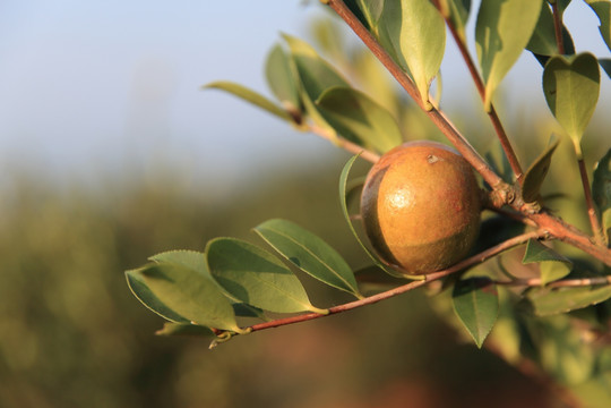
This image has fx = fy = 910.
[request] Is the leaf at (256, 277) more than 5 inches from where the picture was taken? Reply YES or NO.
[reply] YES
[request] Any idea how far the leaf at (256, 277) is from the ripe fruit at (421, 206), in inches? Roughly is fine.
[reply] 2 inches
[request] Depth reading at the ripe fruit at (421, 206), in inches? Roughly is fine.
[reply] 10 inches
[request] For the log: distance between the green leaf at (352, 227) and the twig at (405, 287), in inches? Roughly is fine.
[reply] 1 inch
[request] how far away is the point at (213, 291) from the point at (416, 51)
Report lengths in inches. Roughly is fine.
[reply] 3 inches
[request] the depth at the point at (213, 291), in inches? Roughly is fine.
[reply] 10 inches
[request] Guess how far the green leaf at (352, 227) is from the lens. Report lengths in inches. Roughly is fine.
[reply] 10 inches
